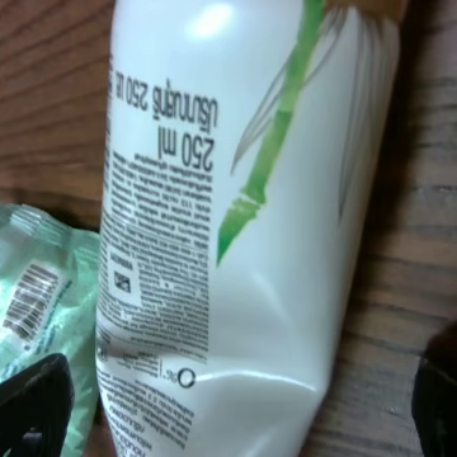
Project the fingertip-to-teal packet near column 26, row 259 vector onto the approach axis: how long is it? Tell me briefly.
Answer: 52 mm.
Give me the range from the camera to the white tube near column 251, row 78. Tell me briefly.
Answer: Looks like 62 mm.
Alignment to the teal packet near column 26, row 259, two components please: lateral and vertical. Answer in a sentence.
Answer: The move is 75 mm to the left and 2 mm up.
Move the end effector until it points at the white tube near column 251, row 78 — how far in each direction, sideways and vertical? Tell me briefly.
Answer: 2 mm to the right and 66 mm up, roughly.
